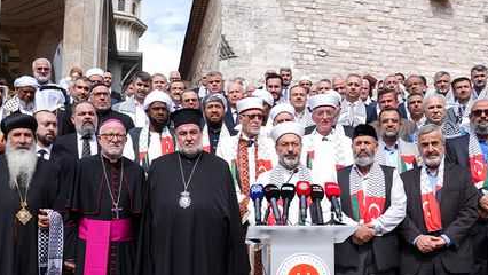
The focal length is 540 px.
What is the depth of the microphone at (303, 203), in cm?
319.3
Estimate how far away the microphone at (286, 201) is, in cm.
301.4
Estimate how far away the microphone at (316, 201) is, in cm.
303.7
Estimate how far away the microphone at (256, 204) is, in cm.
303.9
